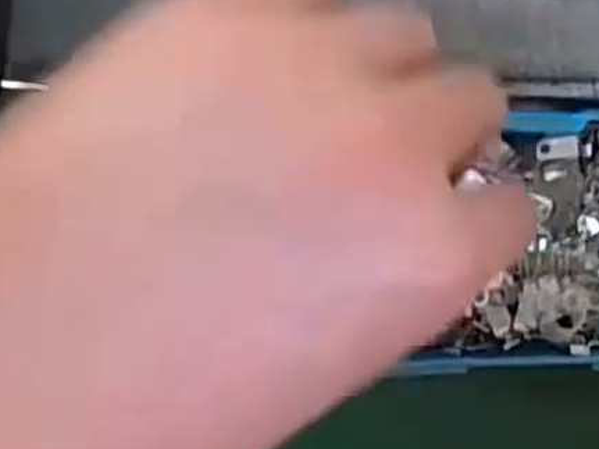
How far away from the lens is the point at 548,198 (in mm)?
260

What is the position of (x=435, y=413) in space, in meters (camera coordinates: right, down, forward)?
(0.042, 0.058, 0.293)

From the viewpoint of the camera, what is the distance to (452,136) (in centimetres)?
18.1

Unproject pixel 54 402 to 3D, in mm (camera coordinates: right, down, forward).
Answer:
(-34, 25, 152)

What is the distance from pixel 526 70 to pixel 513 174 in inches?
1.37

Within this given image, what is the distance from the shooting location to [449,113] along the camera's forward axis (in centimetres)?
18.2

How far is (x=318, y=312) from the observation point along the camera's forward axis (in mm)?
164

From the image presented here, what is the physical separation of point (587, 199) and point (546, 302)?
0.103 ft

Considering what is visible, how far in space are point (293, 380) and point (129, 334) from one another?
0.093 feet

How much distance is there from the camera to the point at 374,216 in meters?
0.168

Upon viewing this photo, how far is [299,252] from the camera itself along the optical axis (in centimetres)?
16.2

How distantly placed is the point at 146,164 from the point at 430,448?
17.0 centimetres

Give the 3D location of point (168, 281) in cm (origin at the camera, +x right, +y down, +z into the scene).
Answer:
(-2.0, 0.8, 15.6)

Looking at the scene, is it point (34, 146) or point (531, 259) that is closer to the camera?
point (34, 146)

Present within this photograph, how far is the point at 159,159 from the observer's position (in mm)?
159

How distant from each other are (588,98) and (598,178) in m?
0.026

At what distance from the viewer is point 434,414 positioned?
29.3 centimetres

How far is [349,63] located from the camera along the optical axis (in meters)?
0.172

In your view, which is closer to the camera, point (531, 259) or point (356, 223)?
point (356, 223)

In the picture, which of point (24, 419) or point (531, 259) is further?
point (531, 259)

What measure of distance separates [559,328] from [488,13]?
91mm
